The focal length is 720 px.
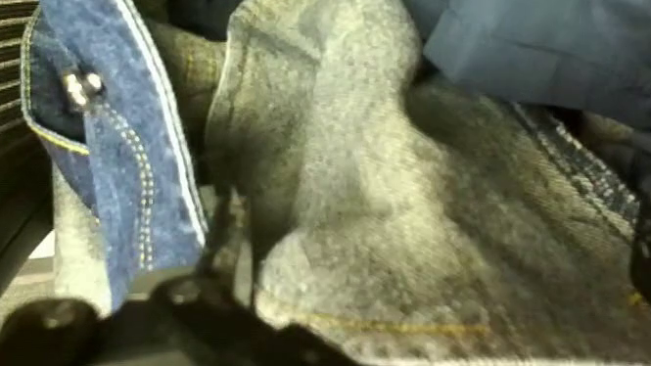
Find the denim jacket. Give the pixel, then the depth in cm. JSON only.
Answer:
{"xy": [347, 165], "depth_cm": 17.6}

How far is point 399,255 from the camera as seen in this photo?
0.474 ft

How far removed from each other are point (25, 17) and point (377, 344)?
26.3 centimetres

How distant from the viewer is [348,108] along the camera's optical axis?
186 millimetres

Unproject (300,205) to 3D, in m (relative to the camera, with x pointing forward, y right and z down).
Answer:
(0.212, -0.008, 0.006)

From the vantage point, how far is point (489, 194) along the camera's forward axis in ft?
0.530

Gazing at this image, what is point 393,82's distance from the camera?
0.174 meters

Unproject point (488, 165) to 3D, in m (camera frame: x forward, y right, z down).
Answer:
(0.176, 0.039, -0.004)

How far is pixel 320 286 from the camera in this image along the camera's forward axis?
0.470 feet

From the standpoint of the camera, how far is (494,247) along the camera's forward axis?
151 millimetres

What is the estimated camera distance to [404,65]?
18.3cm

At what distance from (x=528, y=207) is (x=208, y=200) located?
81mm

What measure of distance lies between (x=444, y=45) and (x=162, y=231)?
0.313ft

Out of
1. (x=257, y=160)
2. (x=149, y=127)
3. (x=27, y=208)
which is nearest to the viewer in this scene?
(x=149, y=127)

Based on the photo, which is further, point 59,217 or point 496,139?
point 59,217

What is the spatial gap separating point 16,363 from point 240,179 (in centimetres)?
14.2

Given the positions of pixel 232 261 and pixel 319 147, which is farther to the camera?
pixel 319 147

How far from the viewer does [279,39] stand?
26.3 centimetres
